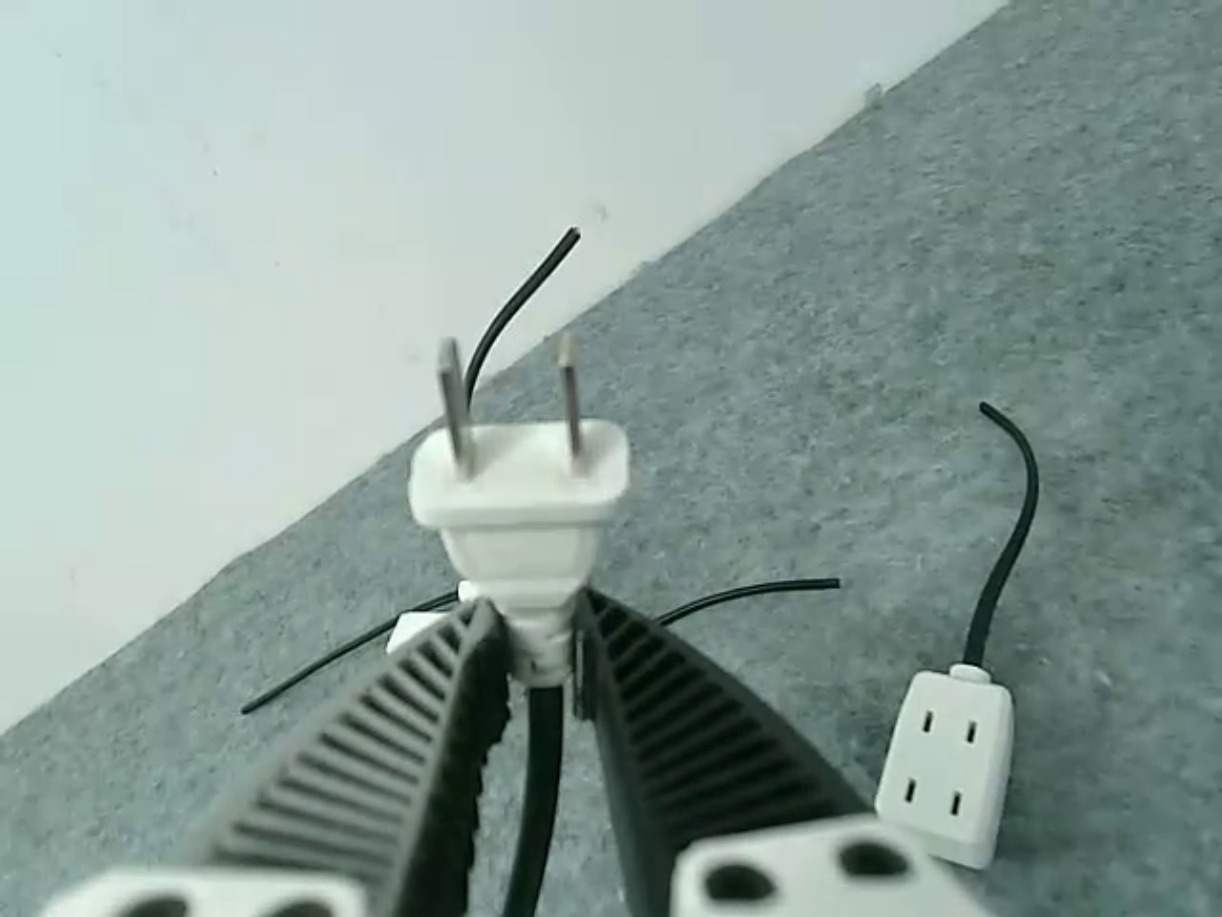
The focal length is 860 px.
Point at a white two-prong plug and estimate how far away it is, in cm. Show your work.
Position in the image: (520, 497)
Endpoints: (410, 473), (600, 526)
Size in pixels = √((600 - 410)² + (526 - 473)²) = 197 px
True size ≈ 2.2 cm
Distance = focal length · true size / size in pixels = 860 · 2.2 / 197 = 9.6 cm
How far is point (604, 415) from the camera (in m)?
0.46
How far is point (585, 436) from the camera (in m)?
0.10
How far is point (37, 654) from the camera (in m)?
0.48
